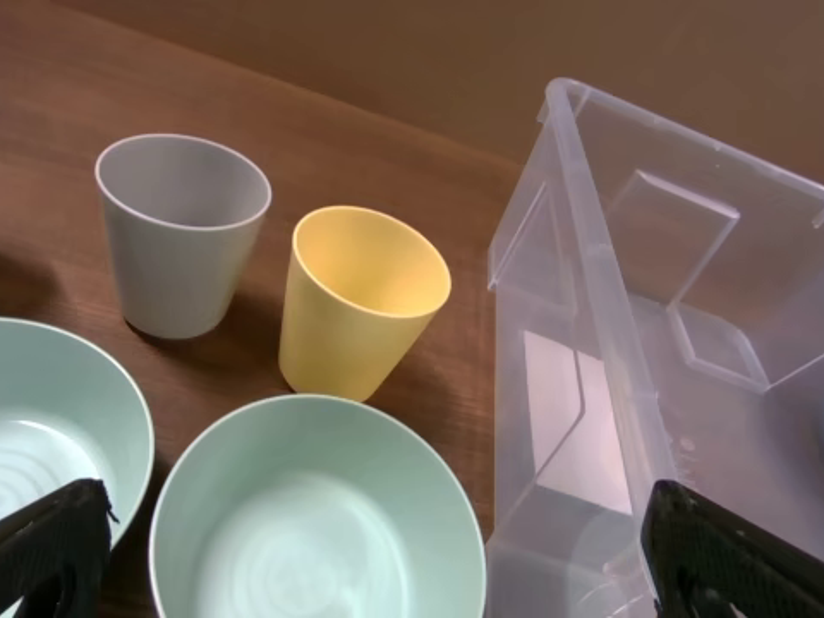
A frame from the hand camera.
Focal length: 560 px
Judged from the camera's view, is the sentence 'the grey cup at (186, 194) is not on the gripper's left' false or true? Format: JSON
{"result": "false"}
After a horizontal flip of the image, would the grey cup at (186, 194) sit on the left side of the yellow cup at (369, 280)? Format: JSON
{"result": "no"}
